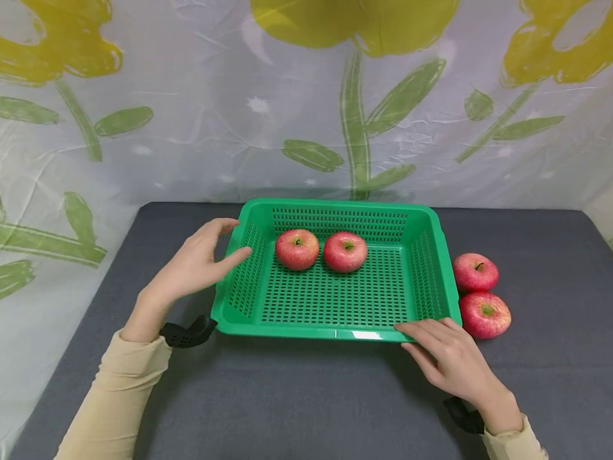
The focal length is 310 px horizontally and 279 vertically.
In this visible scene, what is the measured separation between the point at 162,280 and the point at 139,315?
0.044m

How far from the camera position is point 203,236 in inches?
15.65

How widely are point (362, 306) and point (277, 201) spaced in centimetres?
26.1

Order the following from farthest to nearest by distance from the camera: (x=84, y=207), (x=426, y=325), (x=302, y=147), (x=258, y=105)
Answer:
(x=84, y=207), (x=302, y=147), (x=258, y=105), (x=426, y=325)

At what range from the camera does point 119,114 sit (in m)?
0.460

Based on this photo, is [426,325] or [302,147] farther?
[302,147]

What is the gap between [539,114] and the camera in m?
0.439

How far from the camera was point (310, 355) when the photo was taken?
498mm

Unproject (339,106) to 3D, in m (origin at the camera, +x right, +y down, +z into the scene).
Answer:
(0.046, -0.192, 0.429)

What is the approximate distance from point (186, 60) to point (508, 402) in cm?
58.2

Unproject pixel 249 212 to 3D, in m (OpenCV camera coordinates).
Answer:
(-0.098, -0.035, 0.553)

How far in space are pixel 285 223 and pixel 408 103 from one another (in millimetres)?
308

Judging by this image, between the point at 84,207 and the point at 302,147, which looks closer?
the point at 302,147

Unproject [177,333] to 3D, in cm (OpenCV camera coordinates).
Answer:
(-14.7, 13.1, 36.8)

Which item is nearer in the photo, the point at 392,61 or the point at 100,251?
the point at 392,61

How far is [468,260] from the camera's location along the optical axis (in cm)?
51.4

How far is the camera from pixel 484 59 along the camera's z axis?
0.374 meters

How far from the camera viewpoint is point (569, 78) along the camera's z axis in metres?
0.392

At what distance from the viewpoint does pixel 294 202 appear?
0.579m

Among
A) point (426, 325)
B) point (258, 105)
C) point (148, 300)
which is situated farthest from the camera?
point (258, 105)

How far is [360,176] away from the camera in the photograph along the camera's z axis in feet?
1.950

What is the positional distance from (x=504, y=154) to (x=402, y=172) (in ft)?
0.589

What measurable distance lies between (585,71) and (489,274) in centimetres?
34.5
